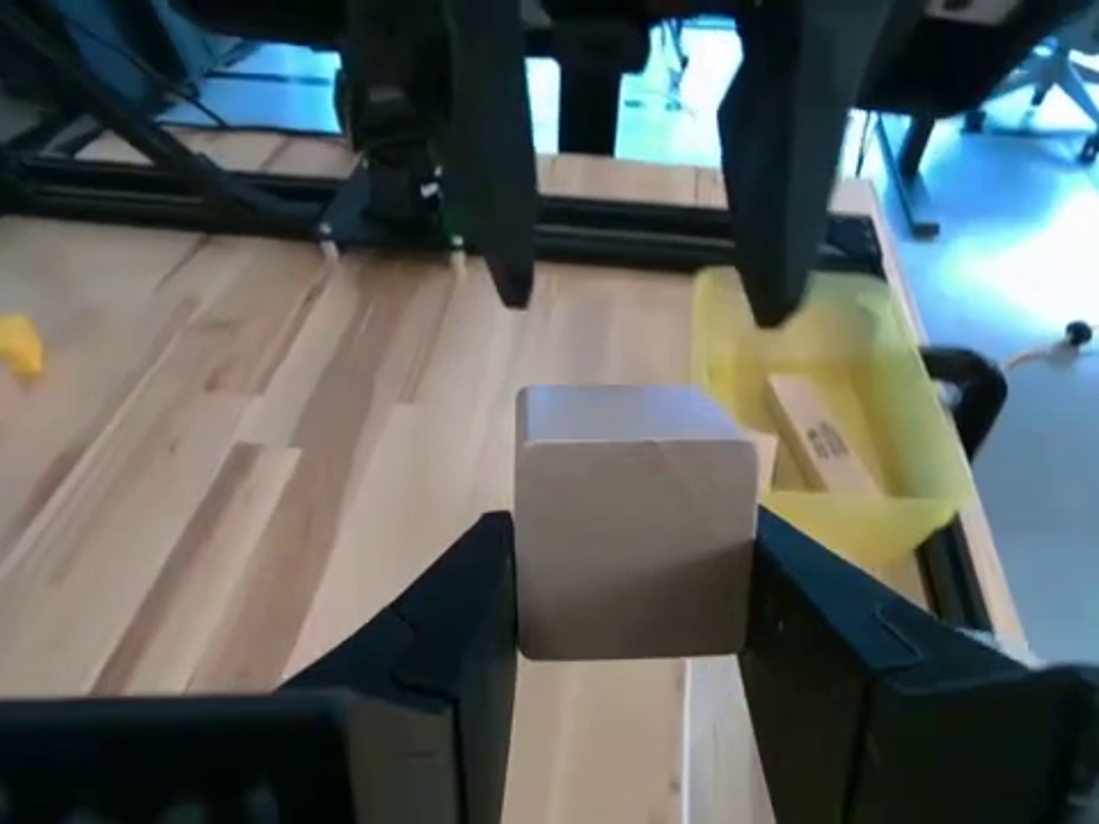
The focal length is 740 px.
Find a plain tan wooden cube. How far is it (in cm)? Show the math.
Pixel: (637, 539)
Opposite edges: (514, 523), (756, 523)
Span in the image = 756 - 514 = 242 px
Actual span ~ 3.0 cm
Distance = focal length * actual span / span in the image = 740 * 3.0 / 242 = 9.2 cm
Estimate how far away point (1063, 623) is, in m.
1.34
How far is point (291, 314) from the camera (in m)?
0.55
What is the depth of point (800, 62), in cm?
12.6
